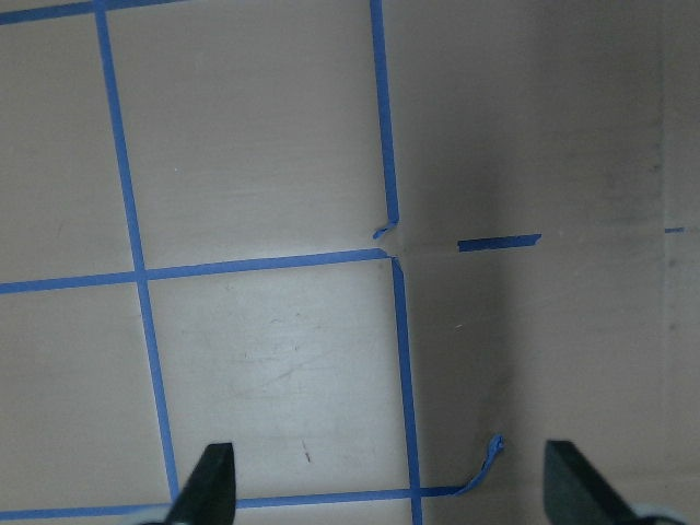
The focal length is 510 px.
(1) How much distance separates the camera from the point at (265, 370)? Round it.
Solution: 49cm, roughly.
(2) What's the depth of the point at (559, 163) in this frame? Round it.
Solution: I'd estimate 45cm.
(3) Let me know the depth of the point at (221, 364). Round it.
Solution: 50cm from the camera.
